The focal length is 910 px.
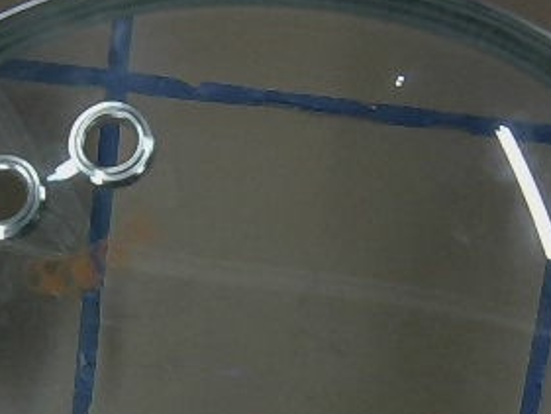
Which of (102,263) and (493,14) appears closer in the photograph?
(493,14)

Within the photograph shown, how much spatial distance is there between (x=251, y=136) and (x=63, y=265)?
0.378 feet

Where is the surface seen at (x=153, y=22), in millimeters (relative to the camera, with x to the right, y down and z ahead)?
(-60, -90, 455)

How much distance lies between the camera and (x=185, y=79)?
462 millimetres

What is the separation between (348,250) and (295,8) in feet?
0.975

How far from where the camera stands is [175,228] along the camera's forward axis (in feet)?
1.531

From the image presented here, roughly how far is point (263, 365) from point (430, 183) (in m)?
0.127

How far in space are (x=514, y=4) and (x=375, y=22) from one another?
12.05 inches

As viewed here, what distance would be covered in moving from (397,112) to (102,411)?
0.218 metres

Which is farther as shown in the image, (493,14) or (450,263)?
(450,263)

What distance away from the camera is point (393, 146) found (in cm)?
47.4

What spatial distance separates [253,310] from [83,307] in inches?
3.49

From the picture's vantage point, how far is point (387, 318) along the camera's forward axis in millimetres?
482

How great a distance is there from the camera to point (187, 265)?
18.48 inches

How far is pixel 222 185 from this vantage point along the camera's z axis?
46.9 centimetres

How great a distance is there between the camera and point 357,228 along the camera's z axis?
0.477 m

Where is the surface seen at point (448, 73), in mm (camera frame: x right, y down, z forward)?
(86, -66, 474)

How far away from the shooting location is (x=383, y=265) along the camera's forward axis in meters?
0.479

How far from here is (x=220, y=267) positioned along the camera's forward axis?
1.547 ft

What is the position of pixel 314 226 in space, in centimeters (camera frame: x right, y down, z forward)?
(2.0, 1.0, 47.6)

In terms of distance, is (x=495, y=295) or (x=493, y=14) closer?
(x=493, y=14)
